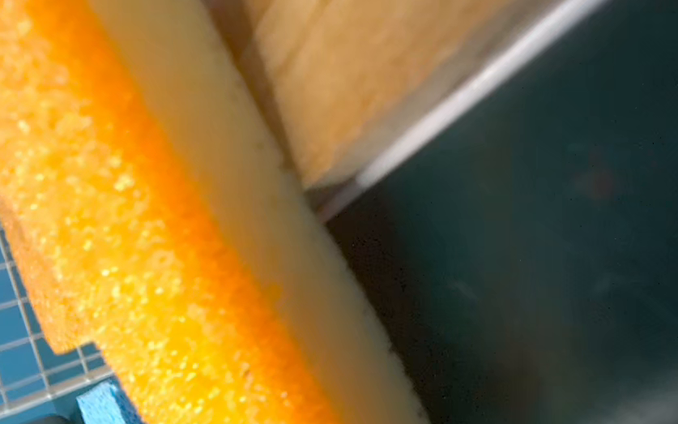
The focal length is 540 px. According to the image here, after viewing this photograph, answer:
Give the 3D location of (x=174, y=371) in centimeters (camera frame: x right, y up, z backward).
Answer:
(-2.8, -2.6, -9.2)

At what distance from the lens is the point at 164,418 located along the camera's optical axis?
0.104 meters

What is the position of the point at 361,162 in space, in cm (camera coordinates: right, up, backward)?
(0.4, 0.6, -7.9)

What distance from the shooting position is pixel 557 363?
2.61 inches

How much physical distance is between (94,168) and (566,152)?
0.209 feet

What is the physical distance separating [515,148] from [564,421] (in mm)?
34

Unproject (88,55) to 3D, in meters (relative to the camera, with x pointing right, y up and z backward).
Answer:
(-0.032, 0.018, -0.077)

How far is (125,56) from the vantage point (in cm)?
7.7

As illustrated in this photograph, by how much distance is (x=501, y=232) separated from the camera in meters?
0.070

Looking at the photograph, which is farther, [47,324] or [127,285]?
[47,324]

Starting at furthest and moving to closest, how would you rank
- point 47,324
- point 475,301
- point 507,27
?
1. point 47,324
2. point 475,301
3. point 507,27

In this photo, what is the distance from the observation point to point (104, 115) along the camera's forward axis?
3.04 inches

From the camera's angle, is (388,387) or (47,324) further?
(47,324)

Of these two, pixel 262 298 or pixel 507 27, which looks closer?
pixel 507 27

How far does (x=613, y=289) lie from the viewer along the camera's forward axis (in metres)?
0.059

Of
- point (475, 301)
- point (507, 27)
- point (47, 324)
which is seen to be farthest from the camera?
point (47, 324)

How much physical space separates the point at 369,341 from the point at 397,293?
0.011 m

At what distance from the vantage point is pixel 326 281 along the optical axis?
8.1 centimetres

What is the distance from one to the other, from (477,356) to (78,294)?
0.074 m

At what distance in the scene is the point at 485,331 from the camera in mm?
75

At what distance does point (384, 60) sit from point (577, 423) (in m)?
0.048

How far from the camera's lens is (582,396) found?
6.4 centimetres

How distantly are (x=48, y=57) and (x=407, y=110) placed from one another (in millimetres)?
48
